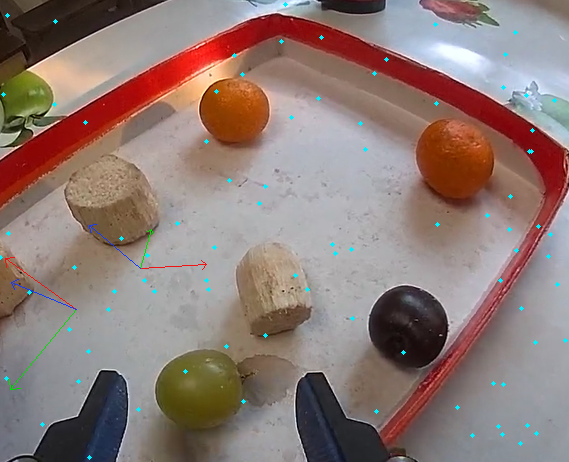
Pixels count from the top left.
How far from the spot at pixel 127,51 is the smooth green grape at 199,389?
My estimate is 26 centimetres.
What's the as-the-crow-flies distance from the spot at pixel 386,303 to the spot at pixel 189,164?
I get 12 centimetres.
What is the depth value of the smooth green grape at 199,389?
It's about 13 centimetres away.
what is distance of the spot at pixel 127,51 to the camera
It's about 30 centimetres away.
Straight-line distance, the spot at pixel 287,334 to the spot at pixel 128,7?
roughly 151 centimetres
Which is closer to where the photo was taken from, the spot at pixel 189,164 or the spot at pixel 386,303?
The nearer one is the spot at pixel 386,303.
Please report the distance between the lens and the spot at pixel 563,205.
It's 20 centimetres away.
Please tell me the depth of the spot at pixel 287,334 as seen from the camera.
16 centimetres from the camera.
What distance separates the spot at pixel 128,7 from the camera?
Depth: 133 centimetres.
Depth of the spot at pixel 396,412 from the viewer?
The spot at pixel 396,412 sits about 14 centimetres away.
